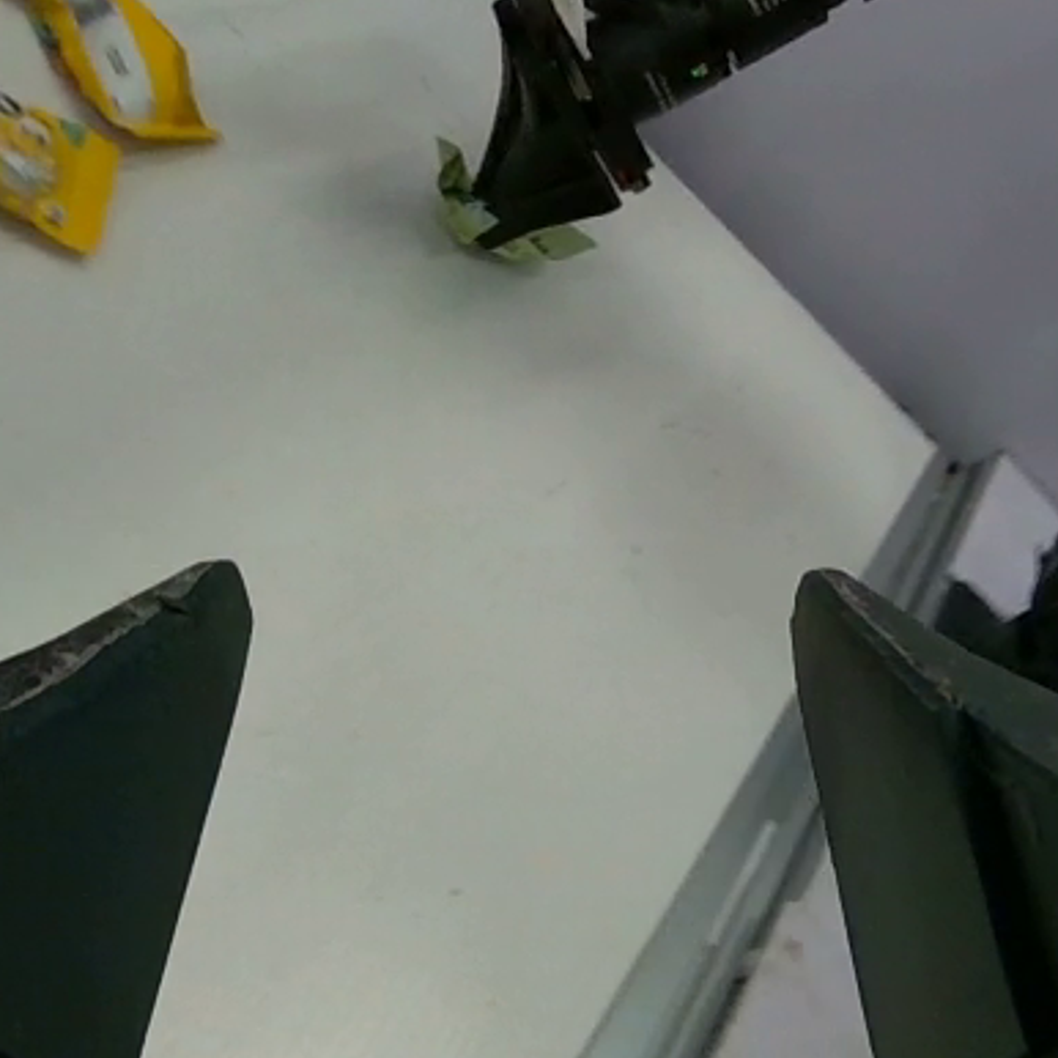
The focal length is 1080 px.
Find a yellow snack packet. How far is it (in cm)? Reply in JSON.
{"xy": [94, 26], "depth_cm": 48.6}
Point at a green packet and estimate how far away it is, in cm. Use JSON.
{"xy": [467, 217], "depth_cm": 57.5}
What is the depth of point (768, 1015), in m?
0.413
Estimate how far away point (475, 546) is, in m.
0.472
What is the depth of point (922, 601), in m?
0.644
